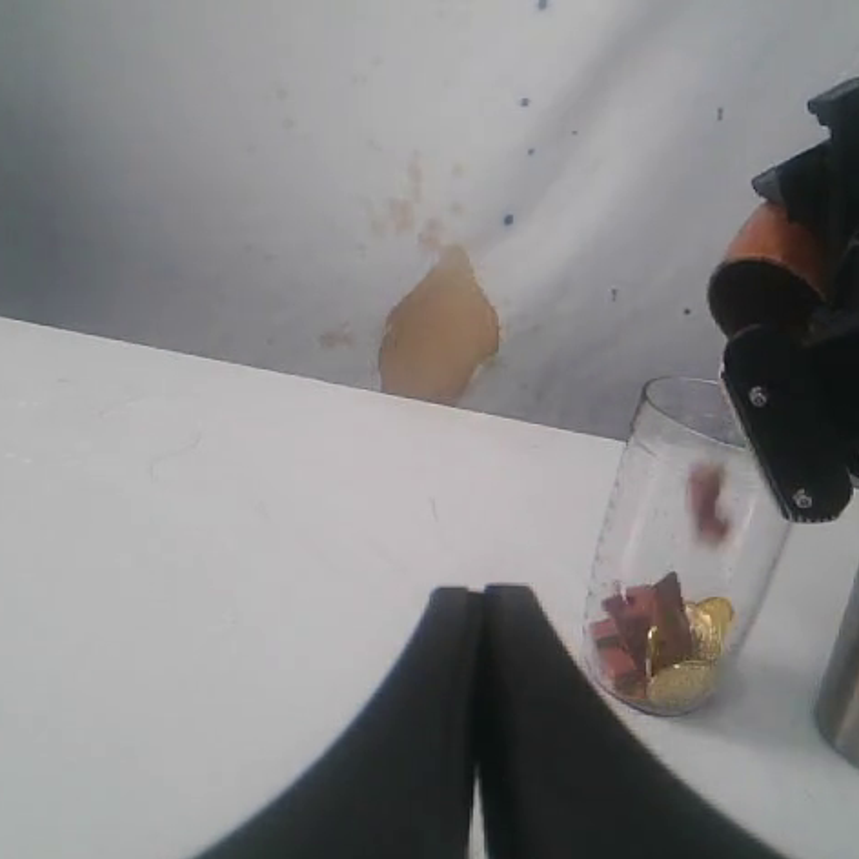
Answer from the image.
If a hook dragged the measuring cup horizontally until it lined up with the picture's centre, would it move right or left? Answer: left
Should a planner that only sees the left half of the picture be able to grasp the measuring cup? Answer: no
